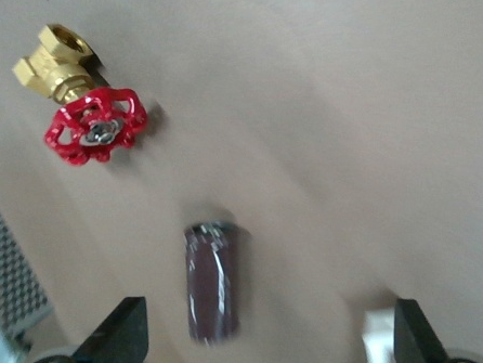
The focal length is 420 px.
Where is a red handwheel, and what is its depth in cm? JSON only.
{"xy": [82, 111], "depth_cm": 20.1}
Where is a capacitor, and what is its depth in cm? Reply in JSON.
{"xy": [211, 284], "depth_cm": 22.7}
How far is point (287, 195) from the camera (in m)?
0.23
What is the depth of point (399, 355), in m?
0.14
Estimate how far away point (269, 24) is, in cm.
22.1
